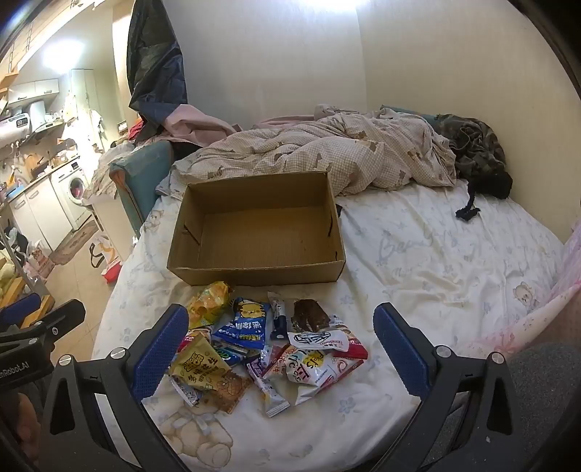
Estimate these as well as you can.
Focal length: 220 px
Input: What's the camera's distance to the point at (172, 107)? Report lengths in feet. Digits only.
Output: 3.0
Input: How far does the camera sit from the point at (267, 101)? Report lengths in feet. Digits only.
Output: 5.1
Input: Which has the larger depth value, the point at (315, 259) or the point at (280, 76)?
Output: point at (280, 76)
